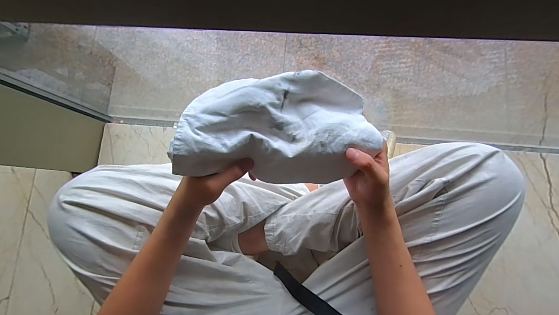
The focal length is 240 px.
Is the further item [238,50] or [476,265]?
[238,50]

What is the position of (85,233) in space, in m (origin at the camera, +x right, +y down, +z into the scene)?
(-0.279, 0.110, 0.350)

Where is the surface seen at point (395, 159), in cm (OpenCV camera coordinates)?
(20.7, 0.4, 43.5)

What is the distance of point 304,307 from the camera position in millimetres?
396

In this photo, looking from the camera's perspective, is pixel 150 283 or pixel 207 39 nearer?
pixel 150 283

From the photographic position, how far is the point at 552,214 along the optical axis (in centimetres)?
55.4

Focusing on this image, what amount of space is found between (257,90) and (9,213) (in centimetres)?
83.9

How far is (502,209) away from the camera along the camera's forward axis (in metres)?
0.332

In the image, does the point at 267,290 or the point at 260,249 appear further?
the point at 260,249

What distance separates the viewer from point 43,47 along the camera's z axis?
1.094 metres

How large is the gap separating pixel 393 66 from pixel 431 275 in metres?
0.788

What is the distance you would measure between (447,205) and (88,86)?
133.2cm

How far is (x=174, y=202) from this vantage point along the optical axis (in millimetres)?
319

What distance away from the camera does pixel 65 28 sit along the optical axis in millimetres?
1033

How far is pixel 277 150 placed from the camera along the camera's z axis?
0.284 metres

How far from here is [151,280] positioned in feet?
1.111

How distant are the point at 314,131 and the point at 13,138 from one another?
583 millimetres

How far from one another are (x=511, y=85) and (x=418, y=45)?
35.3 cm

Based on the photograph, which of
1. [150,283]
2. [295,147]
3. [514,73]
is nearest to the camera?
[295,147]

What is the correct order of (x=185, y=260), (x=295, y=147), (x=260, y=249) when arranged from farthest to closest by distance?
(x=260, y=249)
(x=185, y=260)
(x=295, y=147)

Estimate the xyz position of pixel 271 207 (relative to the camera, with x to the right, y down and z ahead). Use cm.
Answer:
(-1.6, 9.7, 47.6)

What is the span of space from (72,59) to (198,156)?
121.1 cm

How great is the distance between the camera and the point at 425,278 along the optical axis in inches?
14.60
